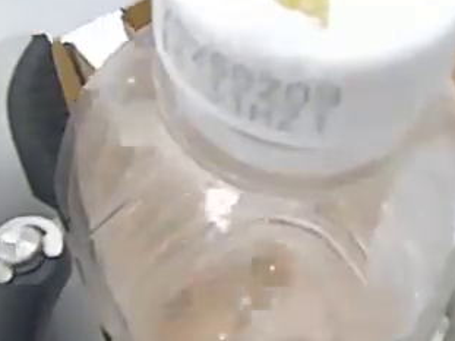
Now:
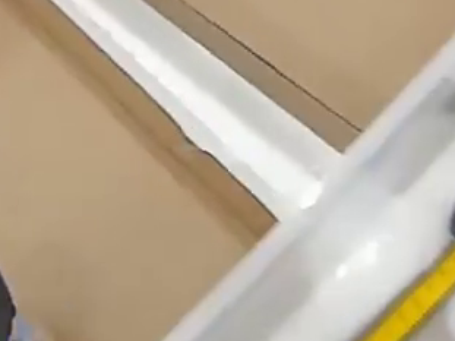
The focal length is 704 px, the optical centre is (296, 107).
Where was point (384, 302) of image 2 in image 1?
out of view
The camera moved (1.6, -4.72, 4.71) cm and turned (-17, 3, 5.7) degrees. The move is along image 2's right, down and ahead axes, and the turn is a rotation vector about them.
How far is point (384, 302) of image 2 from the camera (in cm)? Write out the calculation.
Same point in image 1: out of view, so can't triangulate
Estimated depth ≈ 35.2 cm
